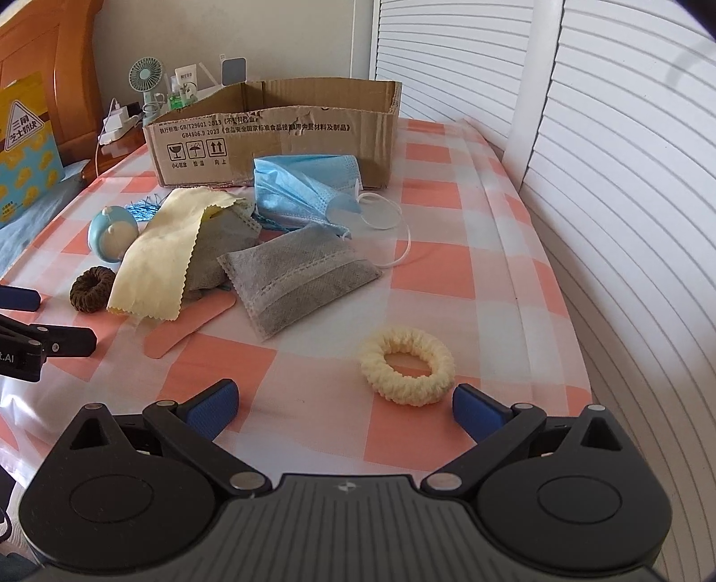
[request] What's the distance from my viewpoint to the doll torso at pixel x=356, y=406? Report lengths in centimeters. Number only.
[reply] not visible
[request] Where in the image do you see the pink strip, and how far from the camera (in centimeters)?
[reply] x=190, y=324, 18.4 centimetres
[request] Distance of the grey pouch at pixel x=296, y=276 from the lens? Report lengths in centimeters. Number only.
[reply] 19.1
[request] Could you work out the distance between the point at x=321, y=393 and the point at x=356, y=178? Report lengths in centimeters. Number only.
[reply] 18.2
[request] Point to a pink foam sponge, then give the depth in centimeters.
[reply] not visible
